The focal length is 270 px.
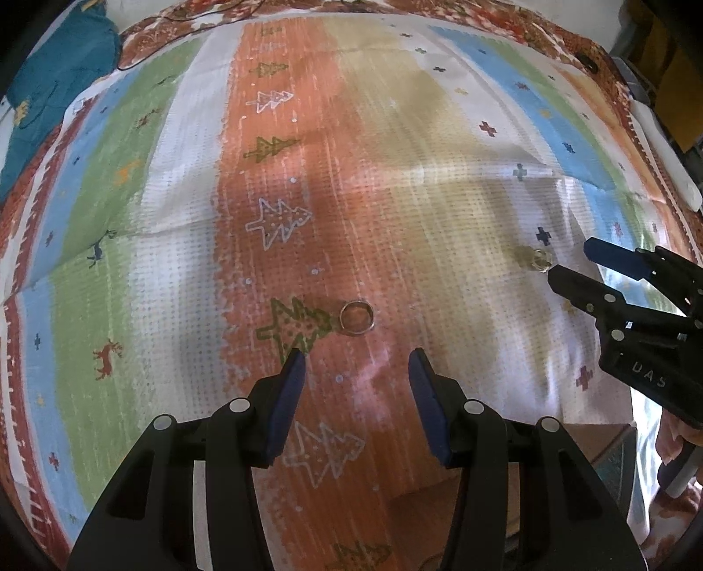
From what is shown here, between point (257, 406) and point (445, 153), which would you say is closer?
point (257, 406)

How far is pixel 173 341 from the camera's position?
0.421 feet

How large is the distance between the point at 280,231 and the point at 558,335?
0.201m

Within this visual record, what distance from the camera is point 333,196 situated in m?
0.166

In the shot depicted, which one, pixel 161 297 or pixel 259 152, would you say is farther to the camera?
pixel 259 152

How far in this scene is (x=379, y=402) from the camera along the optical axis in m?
0.134

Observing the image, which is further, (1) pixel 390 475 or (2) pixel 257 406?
(1) pixel 390 475

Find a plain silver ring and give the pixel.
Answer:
(357, 318)

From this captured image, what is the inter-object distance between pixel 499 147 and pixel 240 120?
224 millimetres

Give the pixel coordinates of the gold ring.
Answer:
(537, 258)

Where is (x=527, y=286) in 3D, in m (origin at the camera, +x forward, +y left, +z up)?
(0.159, -0.118, 0.002)

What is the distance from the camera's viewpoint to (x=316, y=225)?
0.160 meters

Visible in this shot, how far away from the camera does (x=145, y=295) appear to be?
0.132m

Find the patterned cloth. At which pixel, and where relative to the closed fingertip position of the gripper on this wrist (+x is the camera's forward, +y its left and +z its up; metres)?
(175, 185), offset (0.026, 0.133, 0.112)

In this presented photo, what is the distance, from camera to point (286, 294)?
0.146 m

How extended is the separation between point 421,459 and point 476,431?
8.6 cm

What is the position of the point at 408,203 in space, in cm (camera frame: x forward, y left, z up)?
(16.9, -3.5, 5.7)

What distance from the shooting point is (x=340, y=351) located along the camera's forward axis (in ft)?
0.460

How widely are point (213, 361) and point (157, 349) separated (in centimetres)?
4.0

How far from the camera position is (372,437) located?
0.418ft
